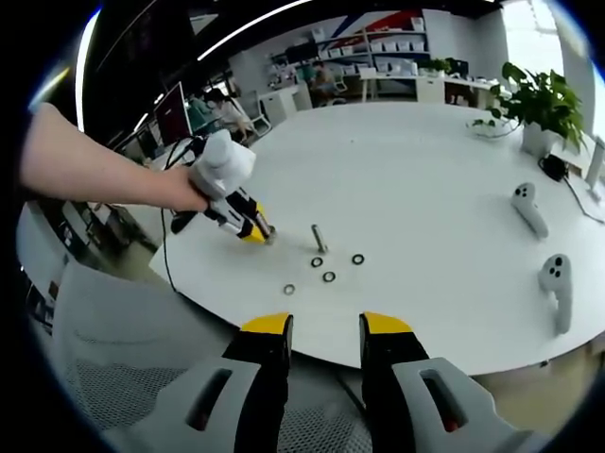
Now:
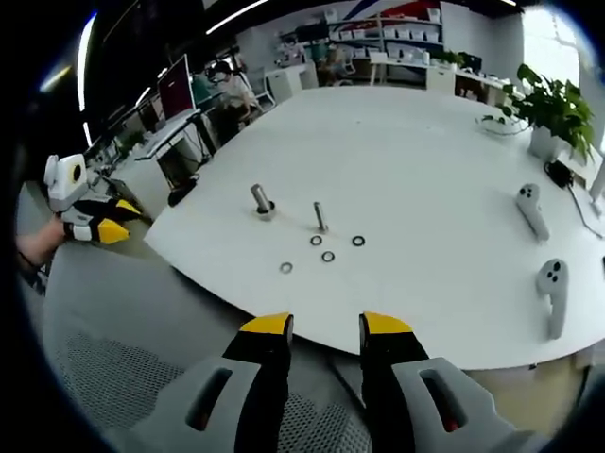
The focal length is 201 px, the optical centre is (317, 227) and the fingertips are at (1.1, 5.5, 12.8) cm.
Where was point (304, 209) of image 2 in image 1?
[303, 231]
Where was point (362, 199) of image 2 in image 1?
[359, 217]
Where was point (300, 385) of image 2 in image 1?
[307, 400]
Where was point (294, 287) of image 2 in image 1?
[298, 308]
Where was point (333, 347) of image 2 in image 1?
[339, 363]
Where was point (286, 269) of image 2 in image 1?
[289, 291]
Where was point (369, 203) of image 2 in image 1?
[366, 220]
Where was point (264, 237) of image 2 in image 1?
[265, 261]
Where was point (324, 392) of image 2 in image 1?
[332, 406]
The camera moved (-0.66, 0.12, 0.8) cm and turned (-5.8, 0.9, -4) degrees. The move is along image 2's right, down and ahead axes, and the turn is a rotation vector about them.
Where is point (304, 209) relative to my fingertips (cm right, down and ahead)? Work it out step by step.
Match in image 1: (303, 231)
Lens distortion: small
Corrected for the turn = (303, 231) rotated by (5.8, -0.9, 4) degrees = (300, 210)
Parallax in x = 300 − 304 = -4 px, too small to triangulate
Depth by eye ≈ 35.2 cm
Right of the camera = (x − centre x) × depth ÷ focal length = (304 − 317) × 35.2 ÷ 201 = -2.3 cm
Down from the camera = (y − centre y) × depth ÷ focal length = (209 − 227) × 35.2 ÷ 201 = -3.2 cm
From the fingertips = (right, down, depth) − fingertips = (-2.3, -3.2, 35.2) − (1.1, 5.5, 12.8) = (-3.4, -8.7, 22.4) cm
Between the fingers? no
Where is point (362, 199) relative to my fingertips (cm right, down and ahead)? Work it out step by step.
Match in image 1: (359, 217)
Lens distortion: small
Corrected for the turn = (359, 217) rotated by (5.8, -0.9, 4) degrees = (357, 199)
Parallax in x = 357 − 362 = -5 px, too small to triangulate
Depth by eye ≈ 34.0 cm
Right of the camera ≈ 7.7 cm
Down from the camera ≈ -4.9 cm
From the fingertips = (right, down, depth) − fingertips = (7.7, -4.9, 34.0) − (1.1, 5.5, 12.8) = (6.6, -10.4, 21.2) cm
Between the fingers? no
